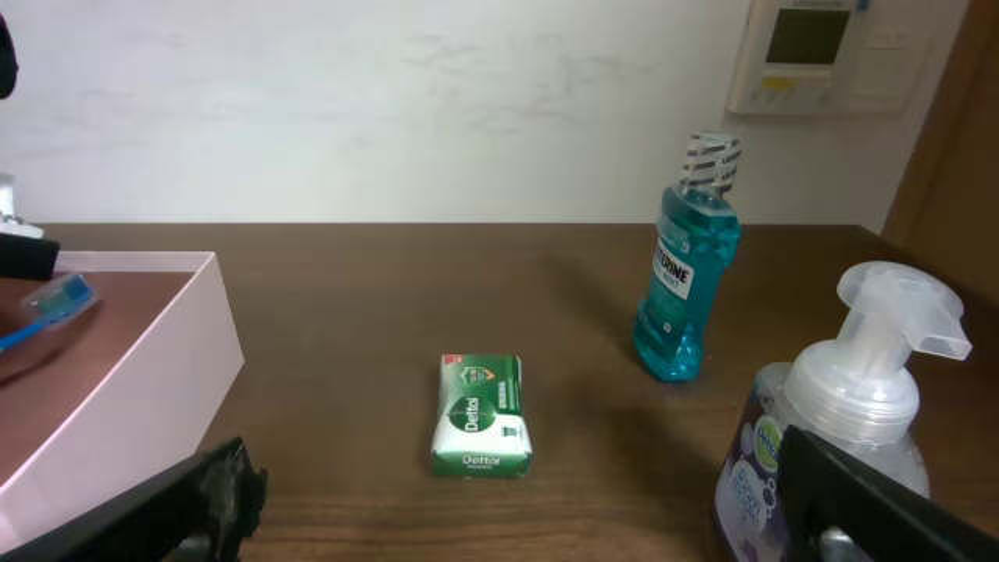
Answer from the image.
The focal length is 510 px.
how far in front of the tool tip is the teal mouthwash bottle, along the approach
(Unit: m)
0.243
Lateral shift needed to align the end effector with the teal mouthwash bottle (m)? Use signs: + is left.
-0.130
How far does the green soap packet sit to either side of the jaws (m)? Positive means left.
+0.009
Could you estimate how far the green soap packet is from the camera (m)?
0.284
